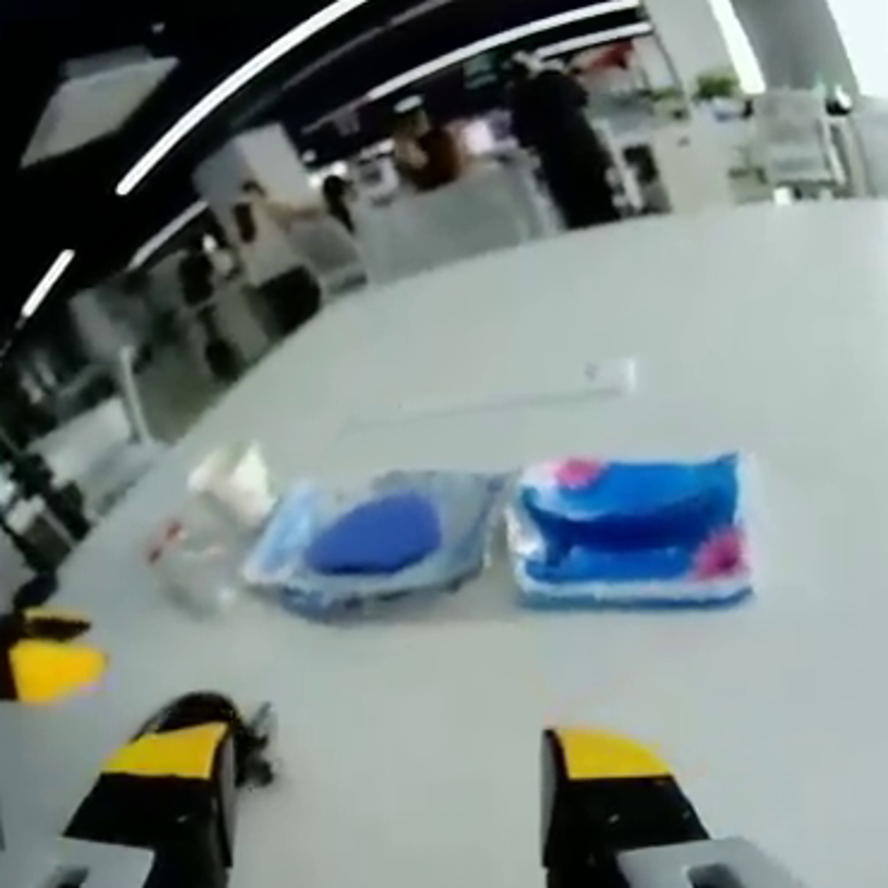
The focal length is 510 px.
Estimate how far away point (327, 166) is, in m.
3.124
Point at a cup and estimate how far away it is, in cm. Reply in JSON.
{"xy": [229, 481], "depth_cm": 38.5}
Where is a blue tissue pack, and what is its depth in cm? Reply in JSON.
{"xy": [601, 531], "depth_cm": 25.6}
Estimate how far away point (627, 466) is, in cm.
29.5
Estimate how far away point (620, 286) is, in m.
0.523
